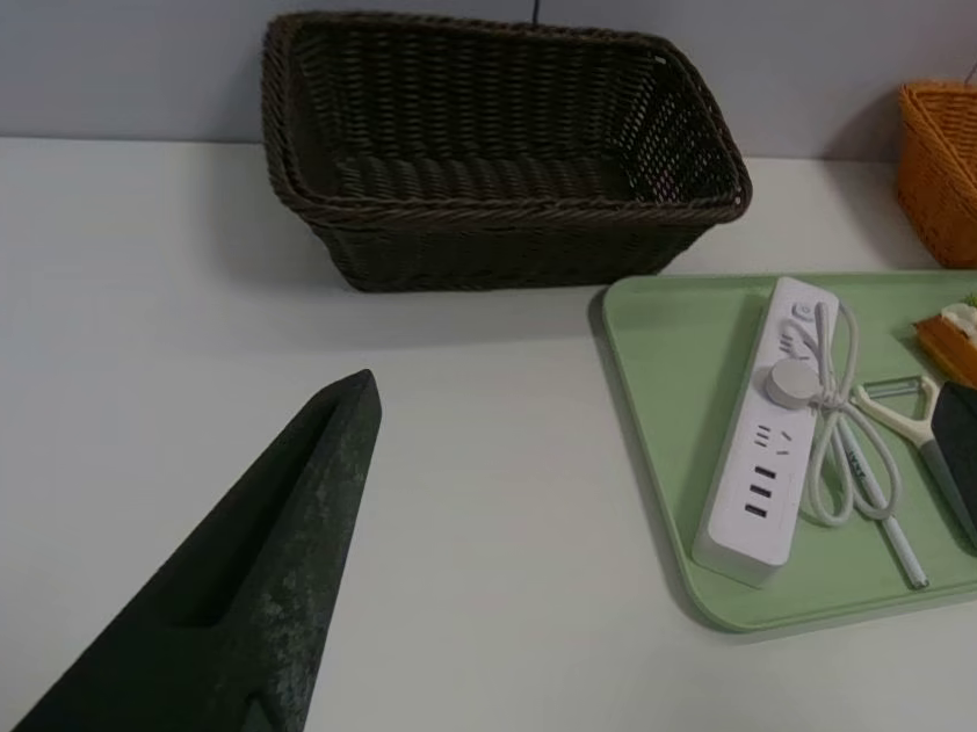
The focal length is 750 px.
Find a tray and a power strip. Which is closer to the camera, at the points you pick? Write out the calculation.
Tray: at (680, 317), depth ≈ 54.6 cm
Power strip: at (743, 541), depth ≈ 40.9 cm
Depths: 40.9 < 54.6
Closer: power strip
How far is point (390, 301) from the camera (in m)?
0.51
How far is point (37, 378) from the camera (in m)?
0.42
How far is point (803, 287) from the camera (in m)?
0.55
